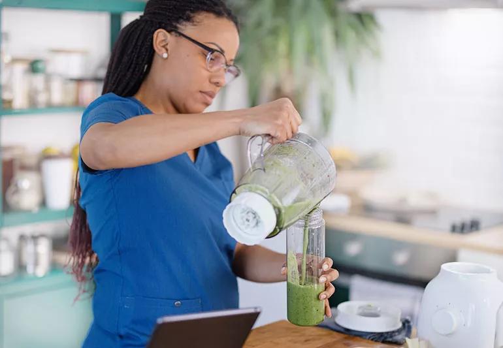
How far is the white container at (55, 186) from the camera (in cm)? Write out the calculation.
Endpoints: (56, 157), (56, 210)
True size ≈ 24.3 cm
Size in pixels = 210 − 157 = 53 px
Focal length ≈ 800 px
Depth = focal length × true size / size in pixels = 800 × 24.3 / 53 = 366.8 cm
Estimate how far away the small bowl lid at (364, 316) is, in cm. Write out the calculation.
Endpoints: (335, 315), (401, 318)
True size ≈ 16.4 cm
Size in pixels = √((401 − 335)² + (318 − 315)²) = 66 px
Depth = focal length × true size / size in pixels = 800 × 16.4 / 66 = 198.8 cm
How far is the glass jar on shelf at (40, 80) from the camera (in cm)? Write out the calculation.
Endpoints: (39, 59), (38, 107)
True size ≈ 22.0 cm
Size in pixels = √((39 − 38)² + (107 − 59)²) = 48 px
Depth = focal length × true size / size in pixels = 800 × 22.0 / 48 = 366.7 cm
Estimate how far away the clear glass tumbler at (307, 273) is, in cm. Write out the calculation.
Endpoints: (306, 214), (306, 326)
True size ≈ 23.7 cm
Size in pixels = 326 − 214 = 112 px
Depth = focal length × true size / size in pixels = 800 × 23.7 / 112 = 169.3 cm
